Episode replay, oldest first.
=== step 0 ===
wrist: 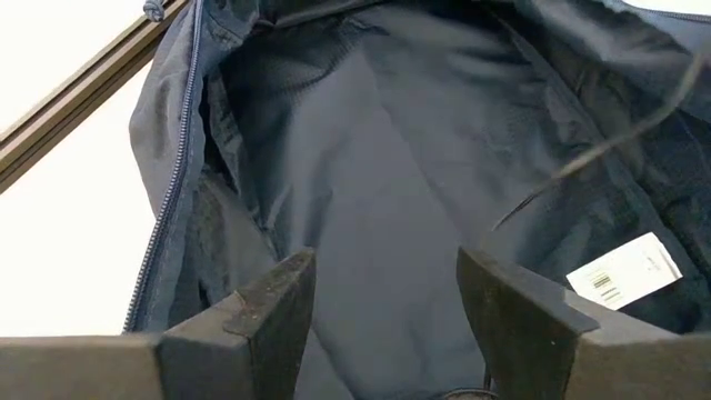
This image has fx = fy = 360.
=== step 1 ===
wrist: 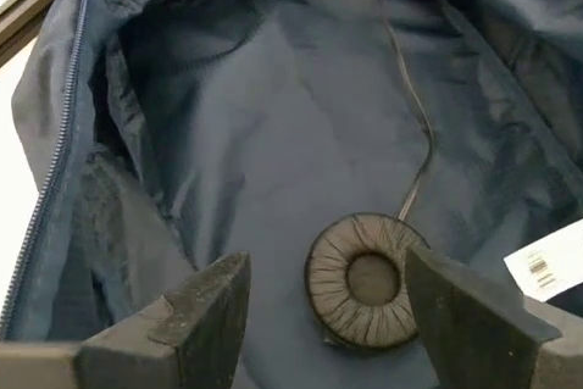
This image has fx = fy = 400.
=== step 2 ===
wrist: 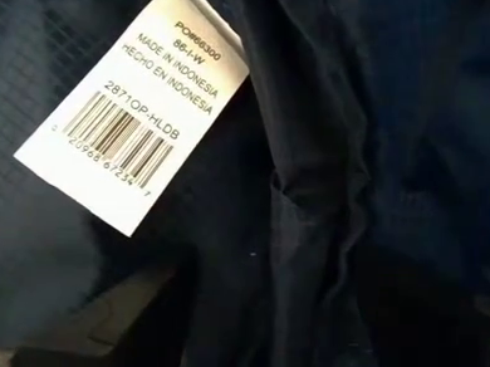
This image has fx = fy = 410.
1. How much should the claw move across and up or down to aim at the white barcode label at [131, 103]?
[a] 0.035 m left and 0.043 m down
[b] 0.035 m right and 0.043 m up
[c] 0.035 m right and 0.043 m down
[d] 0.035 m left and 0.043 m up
[d]
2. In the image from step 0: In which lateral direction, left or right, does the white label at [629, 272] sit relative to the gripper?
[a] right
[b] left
[a]
